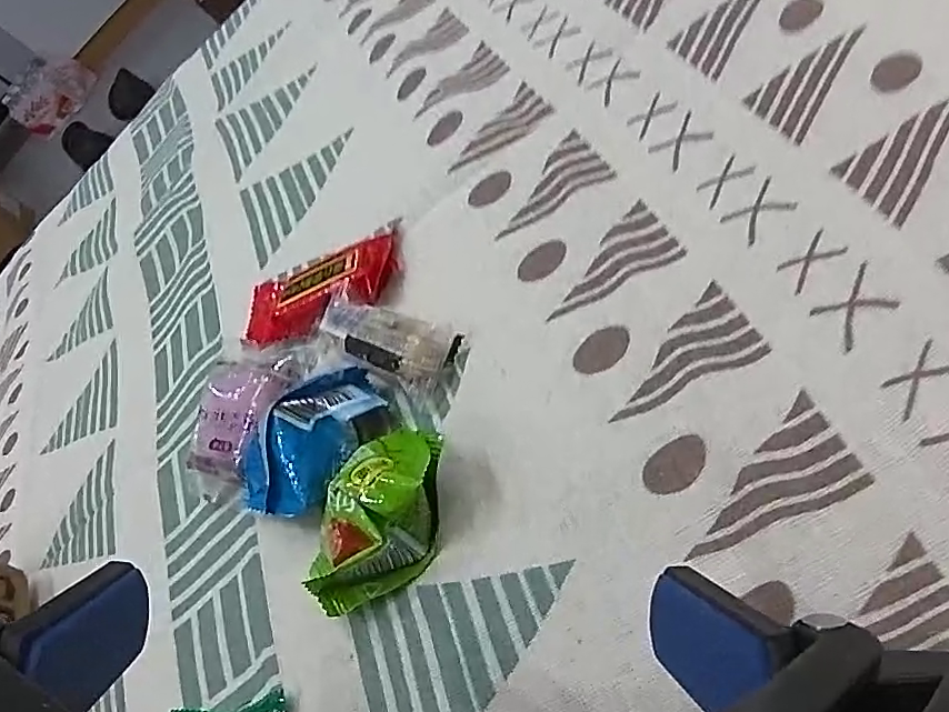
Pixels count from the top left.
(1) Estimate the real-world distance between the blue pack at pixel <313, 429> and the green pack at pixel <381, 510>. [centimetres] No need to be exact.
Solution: 5 centimetres.
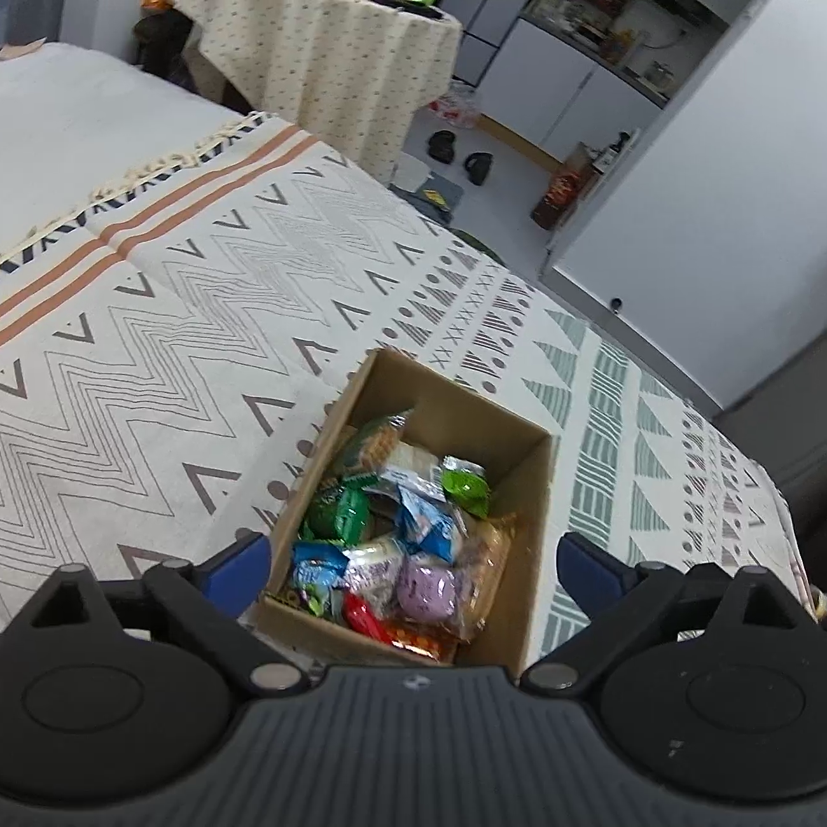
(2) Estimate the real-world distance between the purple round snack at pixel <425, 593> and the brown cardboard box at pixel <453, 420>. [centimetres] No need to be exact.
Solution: 14 centimetres.
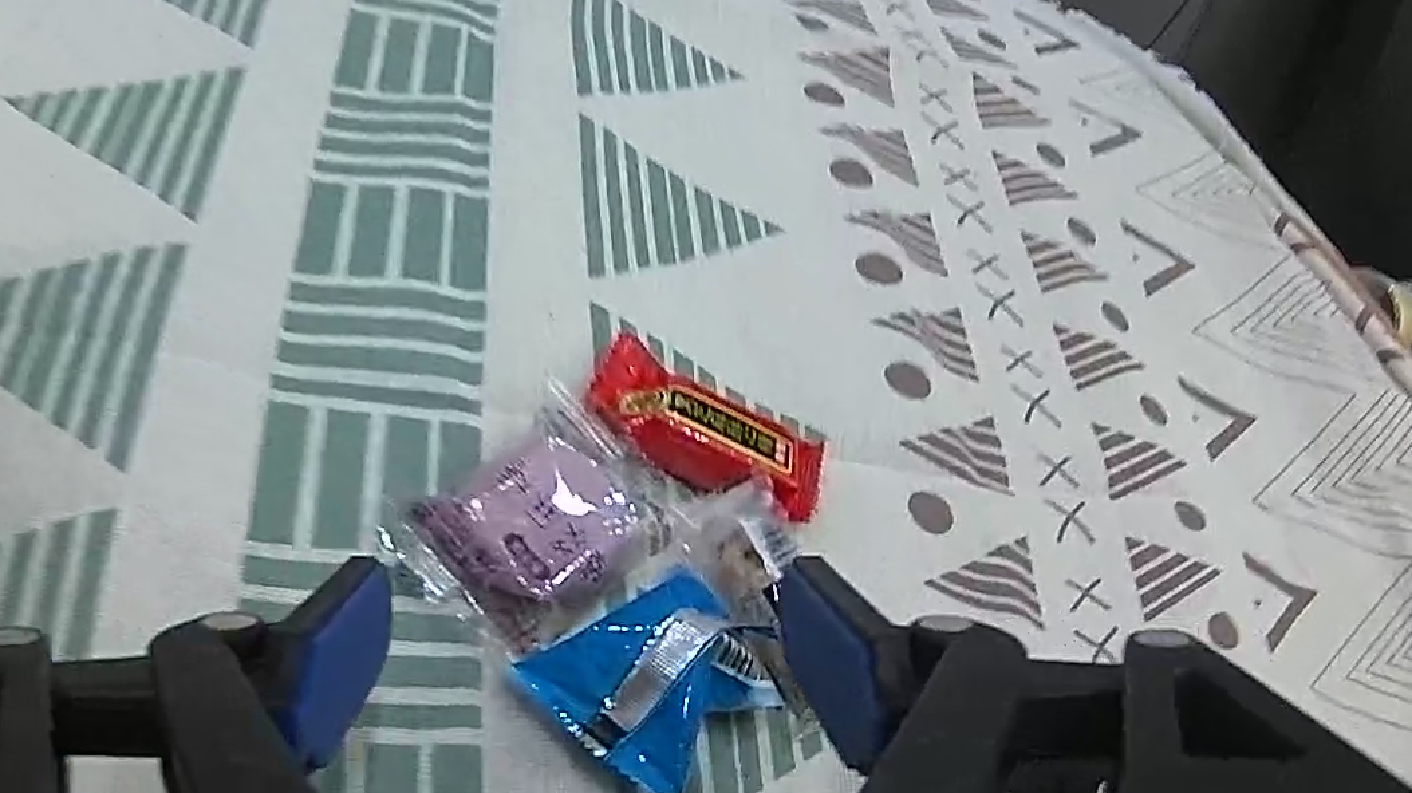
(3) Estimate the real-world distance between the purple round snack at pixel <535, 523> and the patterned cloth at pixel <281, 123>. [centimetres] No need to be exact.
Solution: 15 centimetres.
